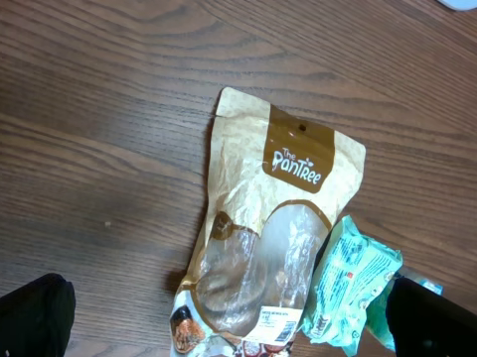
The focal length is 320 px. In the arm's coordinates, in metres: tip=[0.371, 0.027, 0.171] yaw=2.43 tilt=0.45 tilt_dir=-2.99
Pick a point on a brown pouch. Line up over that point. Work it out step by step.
Brown pouch: pixel (285, 163)
Going straight down, the gripper lands at: (158, 194)
Error right in the image ~ 0.099 m
Error up in the image ~ 0.028 m
Image right, in the arm's axes = (cos(yaw), sin(yaw)) = (cos(2.43), sin(2.43)) = (-0.757, 0.653)
Image up, in the arm's axes = (-sin(yaw), cos(yaw)) = (-0.653, -0.757)
Move = error right * image right + error up * image up = 0.099 * (-0.757, 0.653) + 0.028 * (-0.653, -0.757) = (-0.093, 0.043) m
Goal = tip + move = (0.371, 0.027) + (-0.093, 0.043) = (0.278, 0.070) m
Length of the move = sqrt((-0.093)**2 + 0.043**2) = 0.102 m
Lined up already (within 0.02 m)? 0.102 >= 0.02, so no
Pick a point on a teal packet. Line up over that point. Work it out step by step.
Teal packet: pixel (360, 264)
Going straight down, the gripper lands at: (158, 194)
Error right in the image ~ 0.178 m
Error up in the image ~ -0.066 m
Image right, in the arm's axes = (cos(yaw), sin(yaw)) = (cos(2.43), sin(2.43)) = (-0.757, 0.653)
Image up, in the arm's axes = (-sin(yaw), cos(yaw)) = (-0.653, -0.757)
Move = error right * image right + error up * image up = 0.178 * (-0.757, 0.653) + (-0.066) * (-0.653, -0.757) = (-0.092, 0.166) m
Goal = tip + move = (0.371, 0.027) + (-0.092, 0.166) = (0.279, 0.193) m
Length of the move = sqrt((-0.092)**2 + 0.166**2) = 0.190 m
Lined up already (within 0.02 m)? 0.190 >= 0.02, so no
